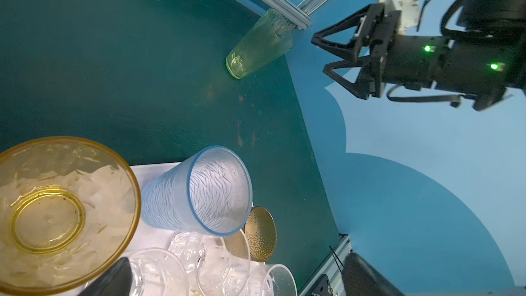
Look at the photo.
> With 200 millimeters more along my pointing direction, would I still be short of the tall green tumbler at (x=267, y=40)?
yes
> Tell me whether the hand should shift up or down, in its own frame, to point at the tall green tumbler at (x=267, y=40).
up
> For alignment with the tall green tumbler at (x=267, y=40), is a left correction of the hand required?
no
